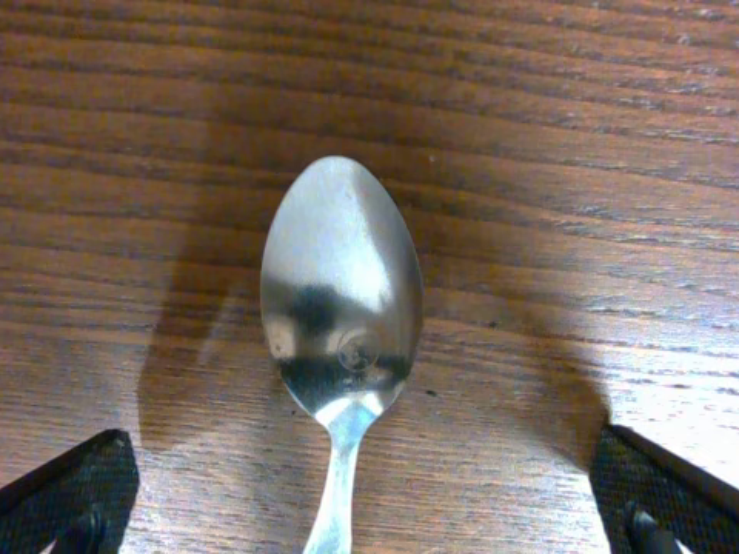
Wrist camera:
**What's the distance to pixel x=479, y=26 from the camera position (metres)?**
0.076

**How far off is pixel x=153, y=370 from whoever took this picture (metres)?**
0.096

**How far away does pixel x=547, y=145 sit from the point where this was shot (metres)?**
0.080

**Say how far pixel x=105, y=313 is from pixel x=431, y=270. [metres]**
0.061

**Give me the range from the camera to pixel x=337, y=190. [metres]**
0.078

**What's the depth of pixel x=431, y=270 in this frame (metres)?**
0.087

